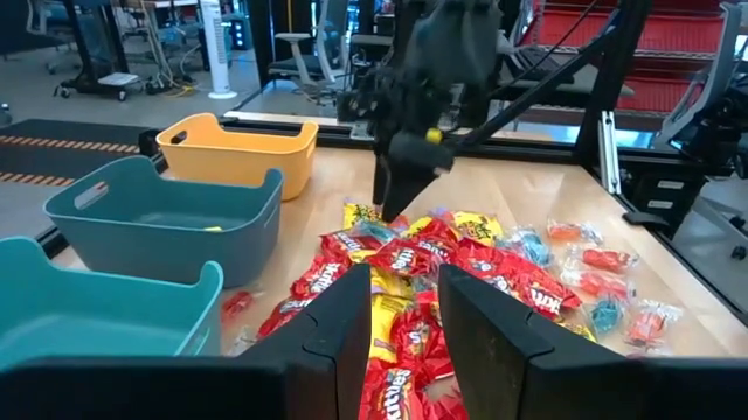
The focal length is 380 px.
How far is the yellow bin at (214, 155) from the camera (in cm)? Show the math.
True size ≈ 19.1 cm
Edge pixels: (162, 150), (311, 162)
Apparent size = √((311 − 162)² + (162 − 150)²) = 149 px
Depth = focal length × true size ÷ apparent size = 380 × 19.1 ÷ 149 = 48.7 cm
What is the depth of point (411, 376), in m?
0.283
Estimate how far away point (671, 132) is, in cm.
210.4
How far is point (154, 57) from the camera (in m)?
3.932
